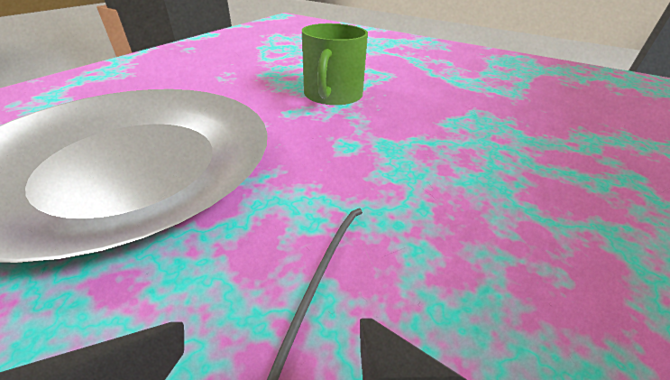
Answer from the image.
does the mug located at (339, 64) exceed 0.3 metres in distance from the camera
Yep.
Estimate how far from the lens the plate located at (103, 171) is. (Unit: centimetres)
It's roughly 28.5 centimetres from the lens.
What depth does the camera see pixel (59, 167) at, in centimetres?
28.9 centimetres from the camera.
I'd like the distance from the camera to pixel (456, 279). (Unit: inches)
Estimated at 8.3 inches.
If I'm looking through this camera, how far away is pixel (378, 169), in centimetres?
Estimated at 30.5 centimetres.
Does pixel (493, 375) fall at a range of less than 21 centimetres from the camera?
Yep.
